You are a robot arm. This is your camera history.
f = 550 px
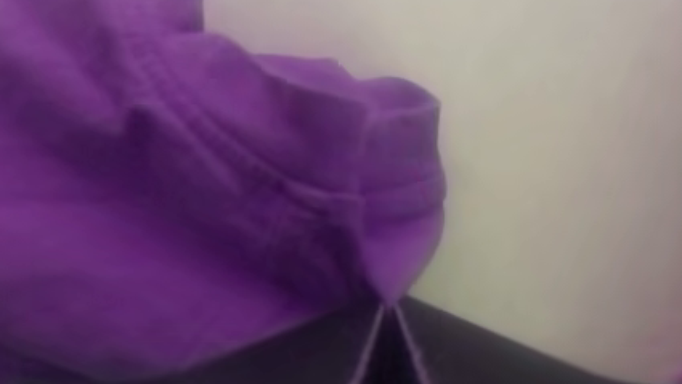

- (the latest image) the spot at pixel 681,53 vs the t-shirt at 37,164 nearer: The spot at pixel 681,53
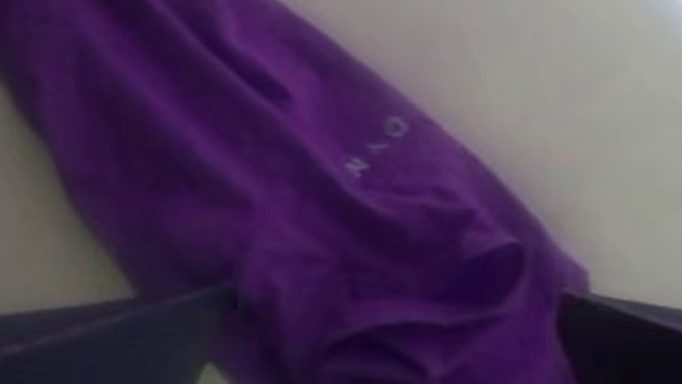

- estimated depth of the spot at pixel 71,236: 0.31 m
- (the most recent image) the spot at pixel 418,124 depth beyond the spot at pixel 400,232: 0.05 m
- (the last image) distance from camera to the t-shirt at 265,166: 0.26 m
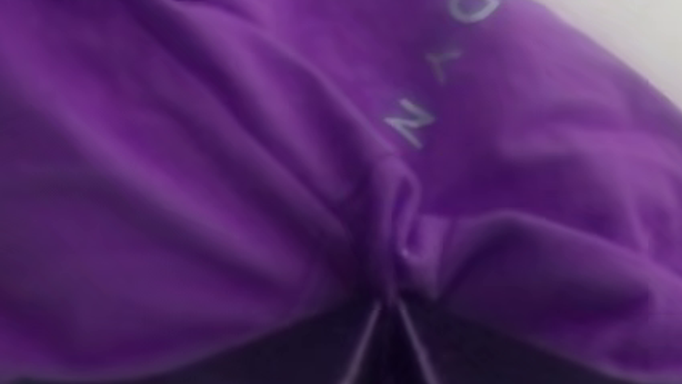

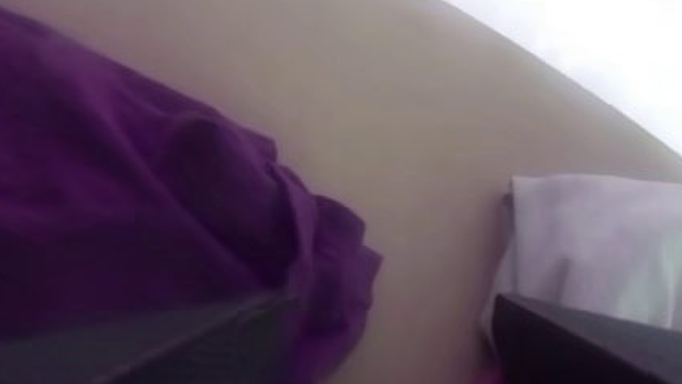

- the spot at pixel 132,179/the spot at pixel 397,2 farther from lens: The spot at pixel 397,2
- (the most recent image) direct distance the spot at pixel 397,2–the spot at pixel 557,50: 0.27 m
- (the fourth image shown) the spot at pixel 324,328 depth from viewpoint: 0.20 m
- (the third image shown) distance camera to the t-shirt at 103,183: 0.11 m
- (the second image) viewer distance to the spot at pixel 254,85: 0.29 m
